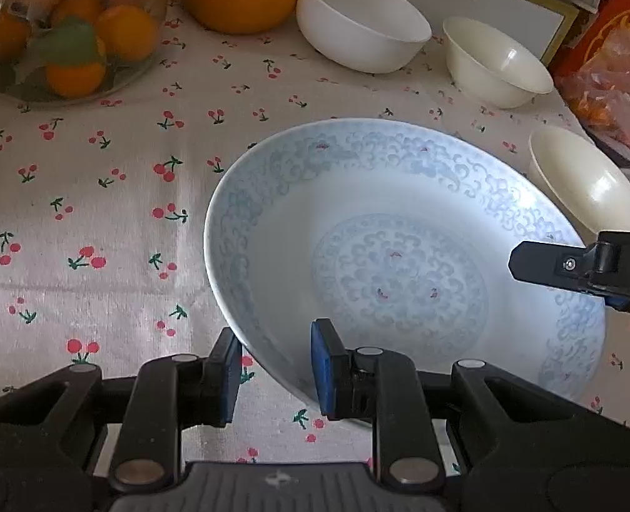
Question: Find out if the cherry-print tablecloth at pixel x=42, y=203 is farther than 4.8 in from the camera
Answer yes or no.
Answer: yes

Question: Which has the larger depth value, the point at x=415, y=398 or the blue-patterned plate at pixel x=396, y=265?
Answer: blue-patterned plate at pixel x=396, y=265

Question: Where along the depth axis is the point at x=258, y=112, counting from the camera in inches? Round it. Digits only.
Answer: 11

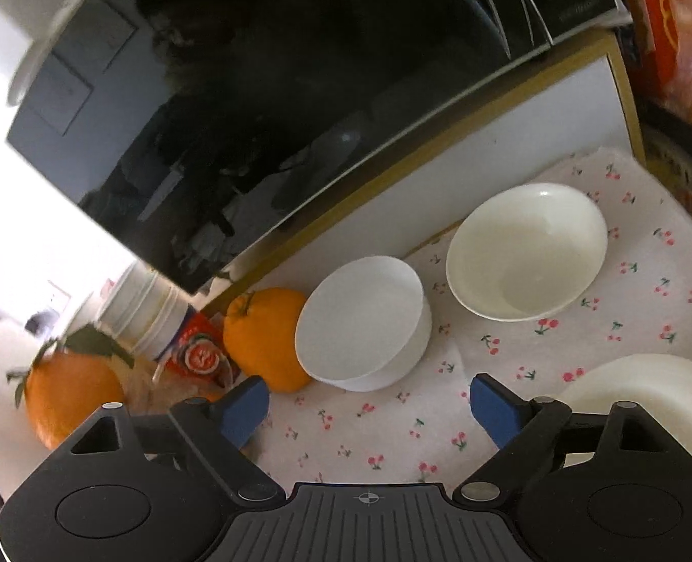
Question: Find out if the wider cream bowl at pixel x=526, y=251 is farther than 4 in from the camera
Answer yes or no.
Answer: yes

Question: Which has the larger depth value, the straight-sided white ceramic bowl at pixel x=364, y=322 or the point at x=450, y=431?
Answer: straight-sided white ceramic bowl at pixel x=364, y=322

Question: Where along the depth axis is the black microwave at pixel x=278, y=106, counting from the camera in inches? Round it. Digits only.
Answer: 9

